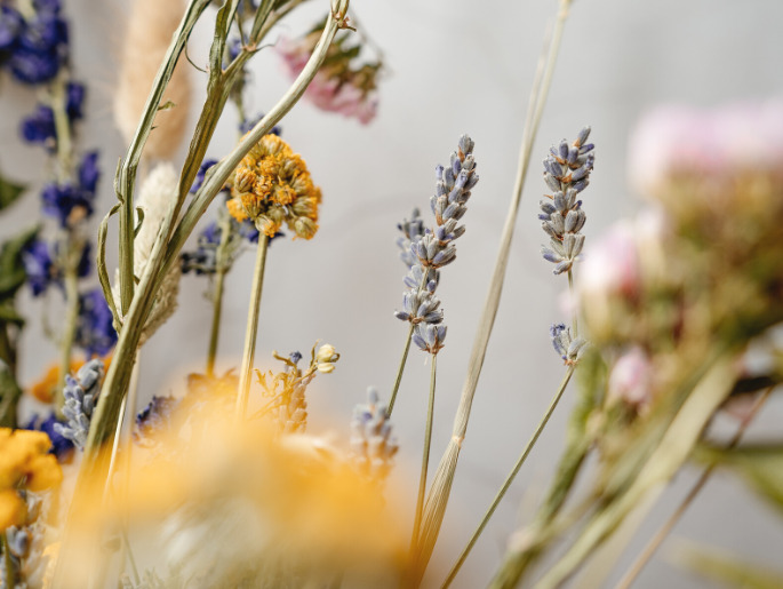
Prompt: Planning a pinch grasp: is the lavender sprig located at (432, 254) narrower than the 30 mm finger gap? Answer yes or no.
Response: Yes

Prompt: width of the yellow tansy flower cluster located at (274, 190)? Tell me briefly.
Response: Somewhere near 23 mm.

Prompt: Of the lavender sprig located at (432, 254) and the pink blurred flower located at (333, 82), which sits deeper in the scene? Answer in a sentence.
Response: I'd go with the pink blurred flower.

